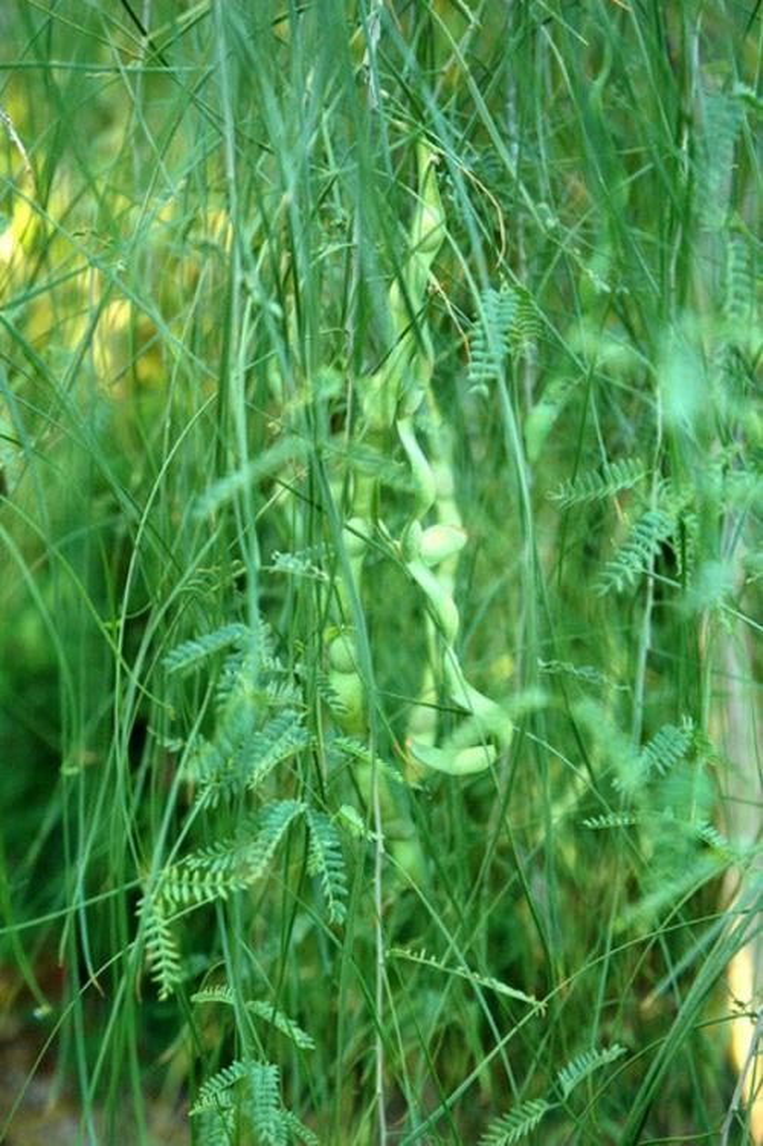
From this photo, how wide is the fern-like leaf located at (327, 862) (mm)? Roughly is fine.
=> 8 mm
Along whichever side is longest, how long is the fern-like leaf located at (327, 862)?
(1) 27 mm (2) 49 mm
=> 1
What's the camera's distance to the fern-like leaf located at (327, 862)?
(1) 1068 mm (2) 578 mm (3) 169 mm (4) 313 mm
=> 2
